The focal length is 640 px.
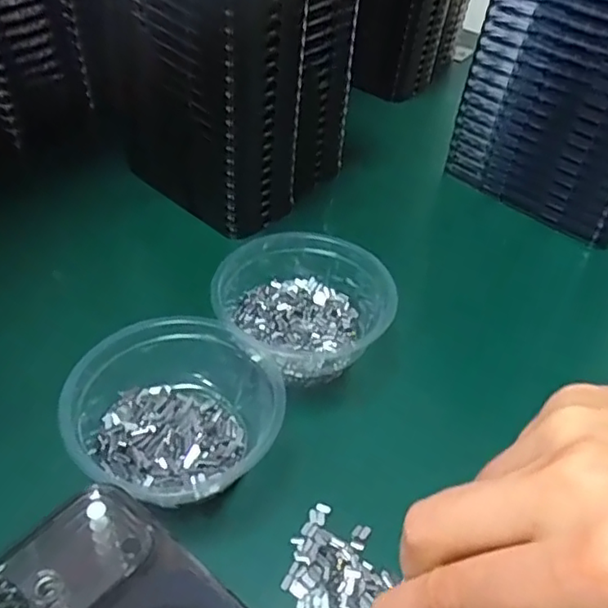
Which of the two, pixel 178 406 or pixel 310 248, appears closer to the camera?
pixel 178 406

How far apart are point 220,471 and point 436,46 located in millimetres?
551

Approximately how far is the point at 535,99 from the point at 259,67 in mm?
223

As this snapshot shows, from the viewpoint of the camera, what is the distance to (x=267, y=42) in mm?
414

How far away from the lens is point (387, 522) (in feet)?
1.138

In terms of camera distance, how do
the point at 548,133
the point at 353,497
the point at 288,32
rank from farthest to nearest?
1. the point at 548,133
2. the point at 288,32
3. the point at 353,497

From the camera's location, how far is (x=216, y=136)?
17.66 inches

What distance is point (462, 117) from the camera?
556mm

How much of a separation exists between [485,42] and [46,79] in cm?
39.0

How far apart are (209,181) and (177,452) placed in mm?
221

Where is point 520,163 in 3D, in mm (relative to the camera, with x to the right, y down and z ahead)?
(182, -118, 534)

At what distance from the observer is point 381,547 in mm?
331

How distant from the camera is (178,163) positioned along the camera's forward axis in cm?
50.4

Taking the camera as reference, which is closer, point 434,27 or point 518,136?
point 518,136

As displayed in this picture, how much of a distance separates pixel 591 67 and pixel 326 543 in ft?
1.233

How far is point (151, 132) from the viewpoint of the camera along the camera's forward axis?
519 mm

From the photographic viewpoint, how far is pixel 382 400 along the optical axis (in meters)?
0.418

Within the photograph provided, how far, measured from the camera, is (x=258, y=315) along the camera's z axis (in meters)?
0.413

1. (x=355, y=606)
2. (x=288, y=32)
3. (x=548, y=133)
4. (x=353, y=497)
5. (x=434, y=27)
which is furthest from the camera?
(x=434, y=27)

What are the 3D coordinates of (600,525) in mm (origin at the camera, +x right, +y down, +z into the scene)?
(68, 51, 145)

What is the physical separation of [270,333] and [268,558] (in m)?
0.138

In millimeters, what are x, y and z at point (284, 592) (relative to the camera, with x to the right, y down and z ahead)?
(-9, 140, 307)

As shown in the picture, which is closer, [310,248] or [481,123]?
[310,248]
